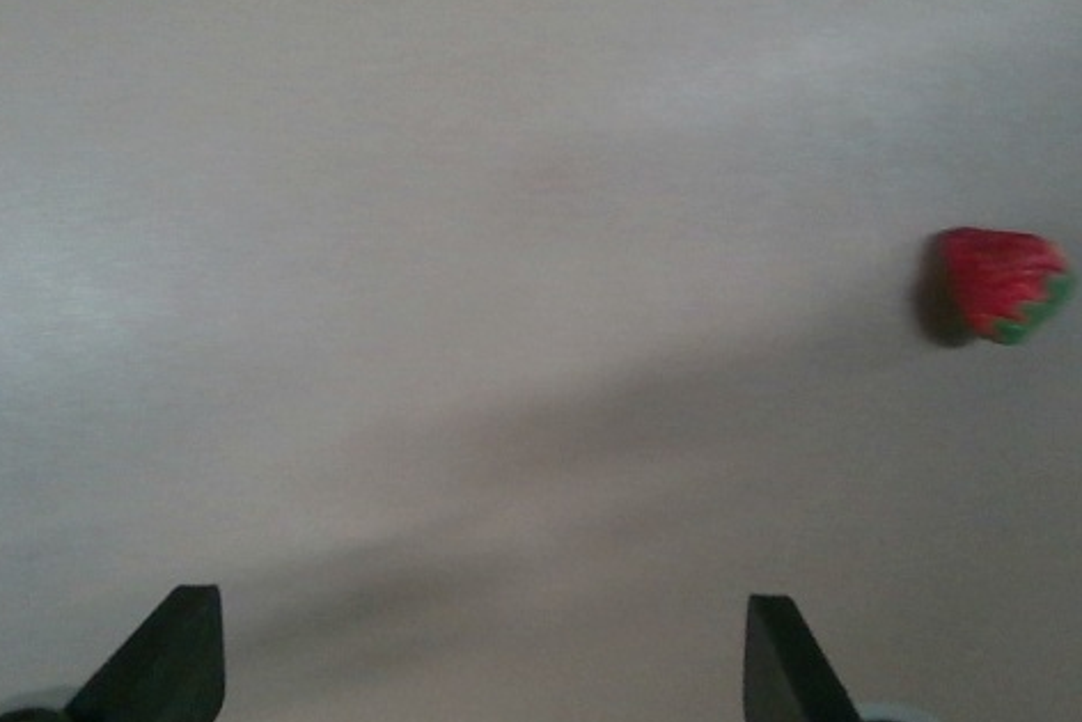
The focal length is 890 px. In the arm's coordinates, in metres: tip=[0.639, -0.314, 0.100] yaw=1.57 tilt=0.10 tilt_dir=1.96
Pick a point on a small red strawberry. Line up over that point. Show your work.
Small red strawberry: at (1009, 280)
Going straight down, the gripper lands at: (476, 498)
Gap right in the picture ≈ 0.153 m
Gap up in the picture ≈ 0.061 m
Picture right, in the arm's axes = (cos(yaw), sin(yaw)) = (cos(1.57), sin(1.57)) = (0.001, 1.000)
Picture up, in the arm's axes = (-sin(yaw), cos(yaw)) = (-1.000, 0.001)
Move = gap right × picture right + gap up × picture up = 0.153 × (0.001, 1.000) + 0.061 × (-1.000, 0.001) = (-0.061, 0.153) m
Target = tip + move = (0.639, -0.314) + (-0.061, 0.153) = (0.578, -0.161) m
Length of the move = √((-0.061)² + 0.153²) = 0.165 m
Lined up before moving (within 0.02 m)? 0.165 ≥ 0.02, so no
